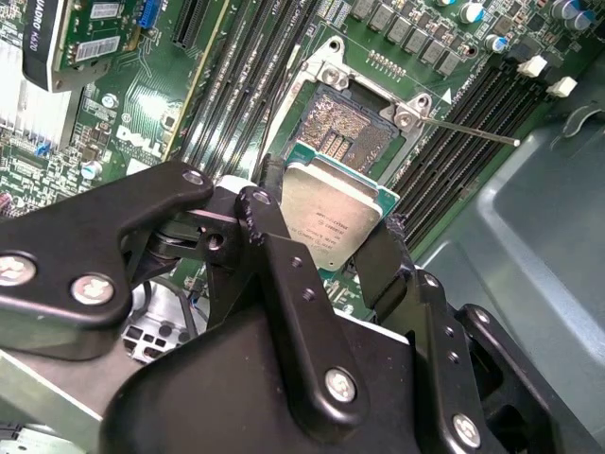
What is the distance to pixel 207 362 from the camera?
0.061m

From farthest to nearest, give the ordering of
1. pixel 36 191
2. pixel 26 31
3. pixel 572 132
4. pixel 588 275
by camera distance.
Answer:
pixel 36 191 → pixel 572 132 → pixel 588 275 → pixel 26 31

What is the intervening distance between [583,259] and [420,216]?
0.302 ft

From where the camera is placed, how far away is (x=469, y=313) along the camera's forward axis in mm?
114

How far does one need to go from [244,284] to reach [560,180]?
0.174 m

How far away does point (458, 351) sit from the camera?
0.293 ft

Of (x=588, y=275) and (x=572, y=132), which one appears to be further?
(x=572, y=132)

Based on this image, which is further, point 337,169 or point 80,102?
point 80,102

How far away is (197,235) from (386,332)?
5.6cm

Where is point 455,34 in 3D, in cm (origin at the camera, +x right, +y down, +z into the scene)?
(7.6, -9.5, 18.4)

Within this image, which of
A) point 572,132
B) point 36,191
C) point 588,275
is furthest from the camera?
point 36,191

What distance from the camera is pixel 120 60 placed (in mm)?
192

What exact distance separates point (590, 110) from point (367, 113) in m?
0.107

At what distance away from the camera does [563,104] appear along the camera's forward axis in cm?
19.7

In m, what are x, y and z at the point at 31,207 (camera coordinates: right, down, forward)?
(-0.173, -0.011, 0.238)

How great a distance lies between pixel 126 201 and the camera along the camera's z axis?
0.272ft

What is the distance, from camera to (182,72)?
195 mm

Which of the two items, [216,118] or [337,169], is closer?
[337,169]

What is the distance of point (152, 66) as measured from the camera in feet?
0.636

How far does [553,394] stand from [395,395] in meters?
0.049

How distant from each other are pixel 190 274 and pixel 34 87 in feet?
0.466

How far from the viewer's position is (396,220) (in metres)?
0.155

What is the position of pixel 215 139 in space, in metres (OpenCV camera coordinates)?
(-0.049, -0.048, 0.211)
